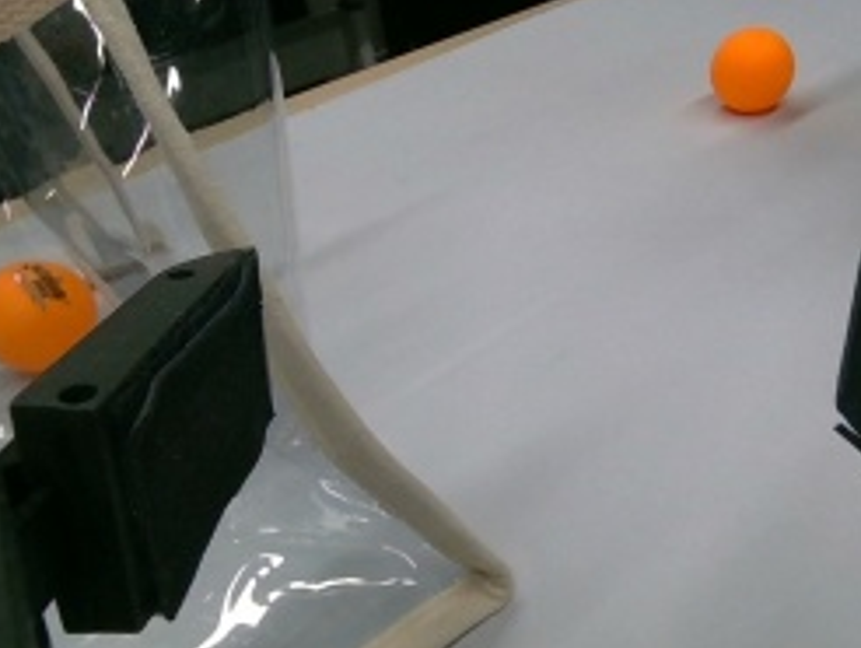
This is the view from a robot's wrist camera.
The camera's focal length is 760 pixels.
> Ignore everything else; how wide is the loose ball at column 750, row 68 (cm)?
I'd put it at 4 cm.
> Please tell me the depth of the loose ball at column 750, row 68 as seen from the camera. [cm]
The depth is 36 cm.
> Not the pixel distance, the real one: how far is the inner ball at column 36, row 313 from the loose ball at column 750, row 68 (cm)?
Somewhere around 32 cm.
